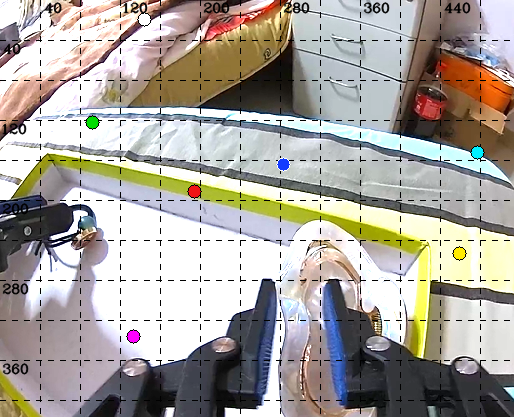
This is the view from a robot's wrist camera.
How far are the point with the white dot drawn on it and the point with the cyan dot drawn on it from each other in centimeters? 113.5cm
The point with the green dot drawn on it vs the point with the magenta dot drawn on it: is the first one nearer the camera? No
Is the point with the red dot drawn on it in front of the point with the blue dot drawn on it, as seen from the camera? Yes
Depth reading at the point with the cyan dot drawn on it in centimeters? 81.8cm
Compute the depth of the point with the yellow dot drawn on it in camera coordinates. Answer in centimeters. 14.5cm
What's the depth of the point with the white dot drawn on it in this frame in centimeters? 57.5cm
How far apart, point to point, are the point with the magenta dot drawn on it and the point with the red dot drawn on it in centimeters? 8.6cm
